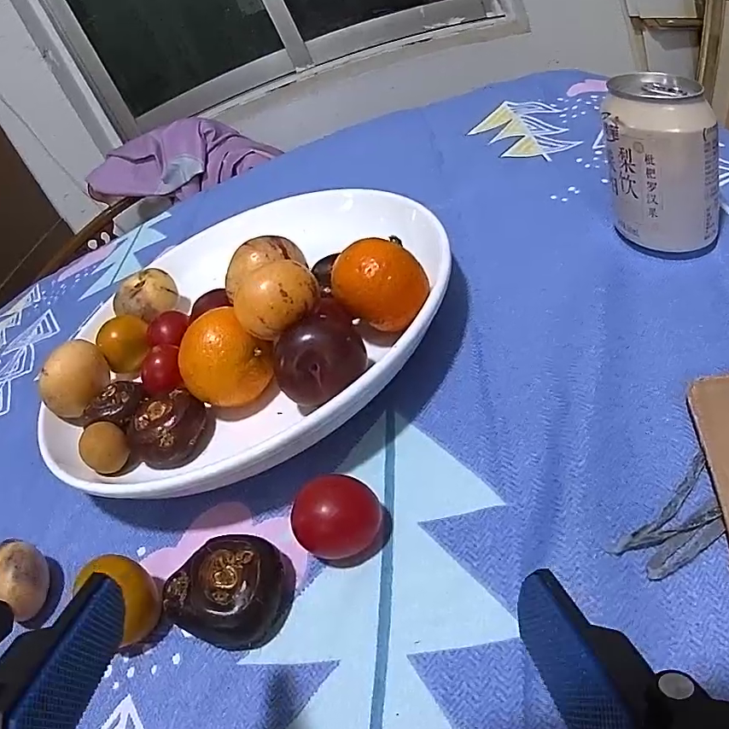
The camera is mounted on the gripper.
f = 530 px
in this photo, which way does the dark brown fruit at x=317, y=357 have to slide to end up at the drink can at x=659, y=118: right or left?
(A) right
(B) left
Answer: A
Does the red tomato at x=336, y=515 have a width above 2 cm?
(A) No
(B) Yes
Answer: B
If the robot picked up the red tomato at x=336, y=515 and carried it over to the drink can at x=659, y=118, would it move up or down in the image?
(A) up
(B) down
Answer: A
